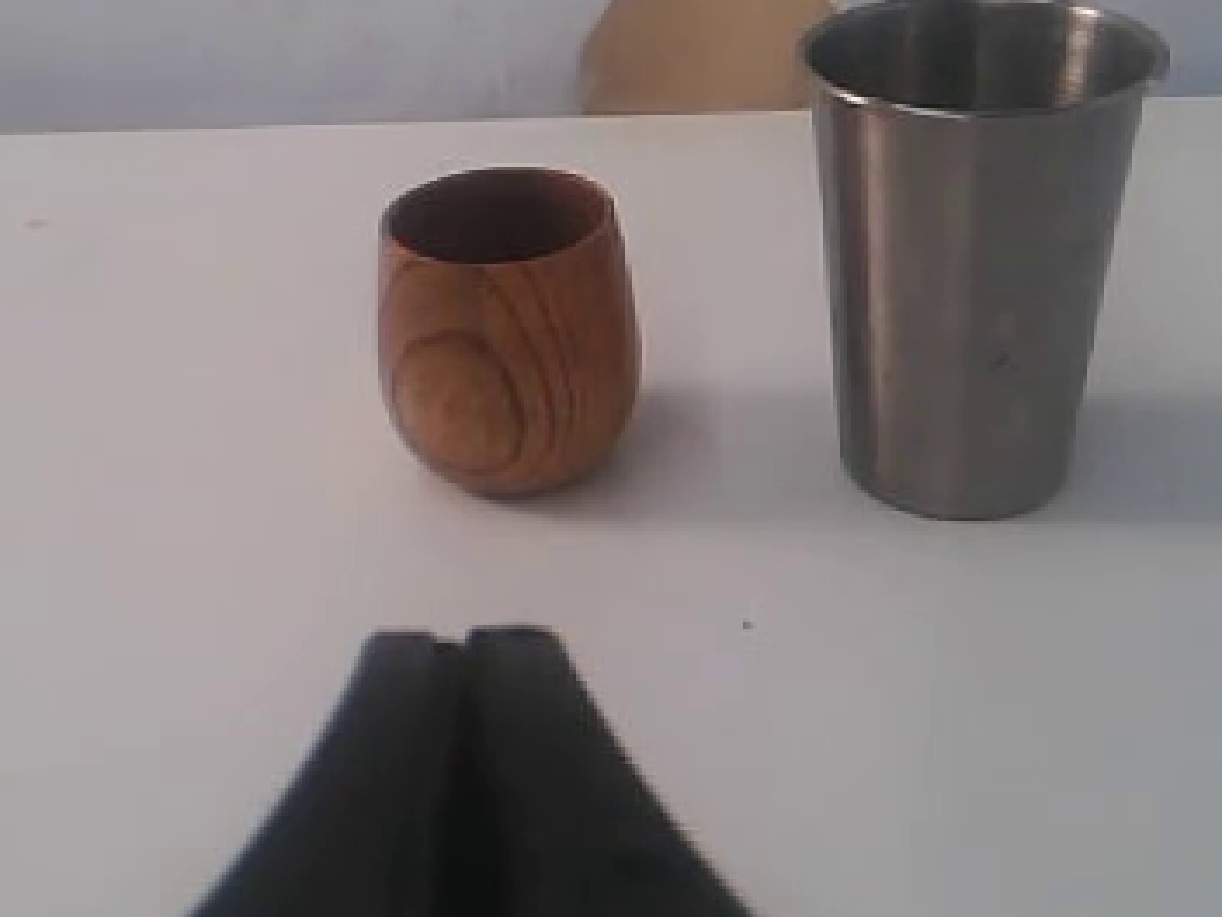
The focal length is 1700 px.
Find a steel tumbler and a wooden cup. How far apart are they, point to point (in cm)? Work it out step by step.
Steel tumbler: at (984, 255), depth ~ 40.8 cm
Wooden cup: at (508, 328), depth ~ 44.3 cm
Offset across the image ~ 11.3 cm
Depth offset = 44.3 - 40.8 = 3.5 cm
Total distance = sqrt(offset across the image**2 + depth offset**2) = sqrt(11.3**2 + 3.5**2) = 11.8 cm
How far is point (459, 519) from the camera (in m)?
0.48
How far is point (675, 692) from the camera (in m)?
0.41
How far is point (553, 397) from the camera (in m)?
0.46
